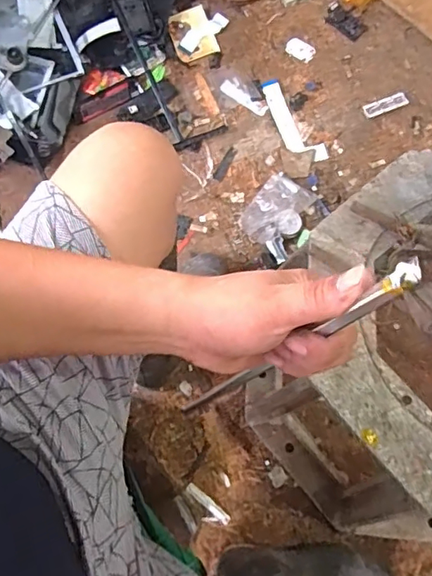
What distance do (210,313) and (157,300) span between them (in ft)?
0.118

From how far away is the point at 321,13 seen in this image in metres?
1.091

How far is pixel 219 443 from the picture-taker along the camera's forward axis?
84.9 centimetres

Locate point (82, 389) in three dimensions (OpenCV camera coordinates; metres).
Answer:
(-0.116, 0.085, 0.467)

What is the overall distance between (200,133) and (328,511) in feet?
2.308

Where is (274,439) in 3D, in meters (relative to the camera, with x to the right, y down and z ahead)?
(0.093, 0.232, 0.847)

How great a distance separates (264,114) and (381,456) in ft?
2.399

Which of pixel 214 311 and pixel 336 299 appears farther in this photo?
pixel 214 311

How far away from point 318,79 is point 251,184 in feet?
0.962

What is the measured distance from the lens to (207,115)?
3.367ft

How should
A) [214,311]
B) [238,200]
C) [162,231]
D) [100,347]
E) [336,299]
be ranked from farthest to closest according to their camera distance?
[238,200] > [162,231] > [100,347] > [214,311] > [336,299]

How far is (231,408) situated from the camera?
2.919ft

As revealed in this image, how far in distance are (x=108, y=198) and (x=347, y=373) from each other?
0.297 meters

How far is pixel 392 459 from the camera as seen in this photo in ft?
1.703

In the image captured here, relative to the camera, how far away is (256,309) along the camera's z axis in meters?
0.277

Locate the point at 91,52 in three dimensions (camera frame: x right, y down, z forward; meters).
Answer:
(-0.254, -0.485, 1.015)

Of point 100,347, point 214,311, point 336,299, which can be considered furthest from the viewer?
point 100,347

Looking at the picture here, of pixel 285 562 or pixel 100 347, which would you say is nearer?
pixel 100 347

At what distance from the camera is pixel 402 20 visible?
3.496ft

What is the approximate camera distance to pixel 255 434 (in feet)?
2.902

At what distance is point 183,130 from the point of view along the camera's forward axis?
102.2 cm

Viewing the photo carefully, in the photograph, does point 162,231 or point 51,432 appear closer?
point 51,432

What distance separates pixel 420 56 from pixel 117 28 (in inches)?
25.13
